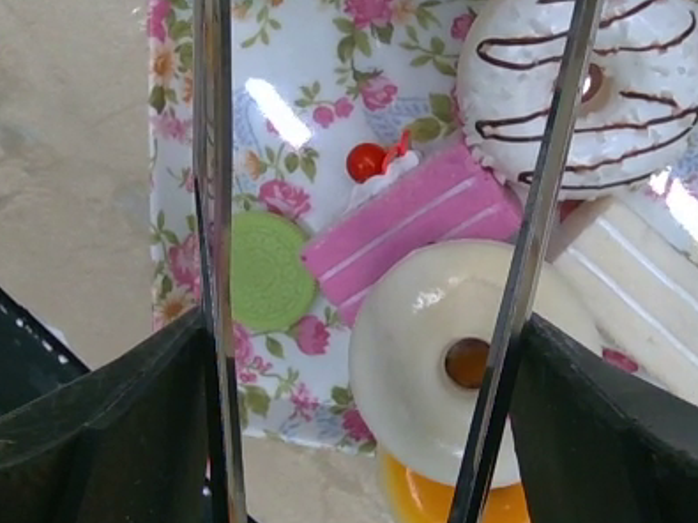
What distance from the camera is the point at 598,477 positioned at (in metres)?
0.091

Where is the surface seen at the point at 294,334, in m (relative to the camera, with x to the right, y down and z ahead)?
(-0.020, 0.027, 0.263)

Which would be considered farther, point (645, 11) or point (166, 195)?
point (166, 195)

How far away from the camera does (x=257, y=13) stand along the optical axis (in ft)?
0.765

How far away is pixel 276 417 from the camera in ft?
0.873

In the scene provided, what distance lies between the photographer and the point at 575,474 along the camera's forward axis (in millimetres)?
101

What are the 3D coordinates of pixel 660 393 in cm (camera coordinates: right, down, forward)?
(4.3, 1.8, 9.5)

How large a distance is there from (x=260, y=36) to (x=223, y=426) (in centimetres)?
14.7

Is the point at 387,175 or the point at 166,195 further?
the point at 166,195

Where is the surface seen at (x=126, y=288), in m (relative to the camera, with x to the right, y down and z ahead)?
(-0.088, 0.011, 0.278)

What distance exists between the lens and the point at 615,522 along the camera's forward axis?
8.4cm

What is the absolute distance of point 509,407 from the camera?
14.6 centimetres

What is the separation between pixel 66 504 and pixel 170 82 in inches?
7.42

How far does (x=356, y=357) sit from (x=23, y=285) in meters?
0.164

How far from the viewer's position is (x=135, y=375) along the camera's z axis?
103 millimetres

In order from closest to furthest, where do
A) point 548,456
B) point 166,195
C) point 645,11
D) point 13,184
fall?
point 548,456
point 645,11
point 166,195
point 13,184

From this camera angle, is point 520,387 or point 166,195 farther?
point 166,195

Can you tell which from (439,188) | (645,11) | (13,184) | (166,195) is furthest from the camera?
(13,184)

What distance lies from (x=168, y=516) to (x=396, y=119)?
156 mm

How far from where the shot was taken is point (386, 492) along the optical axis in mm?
224

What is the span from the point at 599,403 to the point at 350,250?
134mm

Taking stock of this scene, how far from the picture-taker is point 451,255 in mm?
188

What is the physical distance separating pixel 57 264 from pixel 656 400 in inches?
9.76
